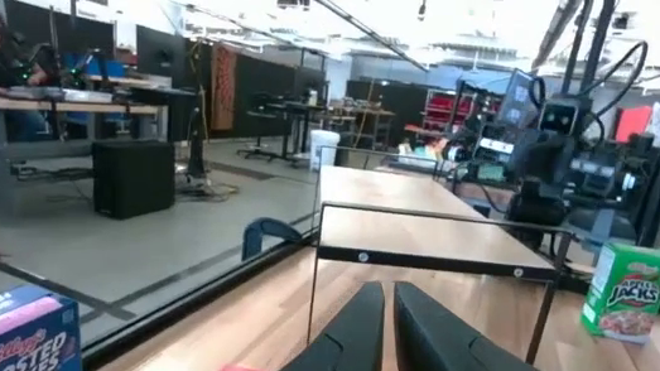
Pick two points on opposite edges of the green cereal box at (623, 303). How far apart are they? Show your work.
Physical size ~ 12.7 cm
Opposite edges: (612, 337), (642, 247)
Size in the image = sqrt((642 - 612)**2 + (337 - 247)**2) = 95 px
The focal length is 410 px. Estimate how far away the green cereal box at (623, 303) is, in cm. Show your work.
Depth = focal length * physical size / size in the image = 410 * 12.7 / 95 = 54.8 cm
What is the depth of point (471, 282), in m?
0.682
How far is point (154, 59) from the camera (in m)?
4.406
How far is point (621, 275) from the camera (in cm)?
53.2
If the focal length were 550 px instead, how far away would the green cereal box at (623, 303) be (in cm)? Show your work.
Depth = focal length * physical size / size in the image = 550 * 12.7 / 95 = 73.5 cm
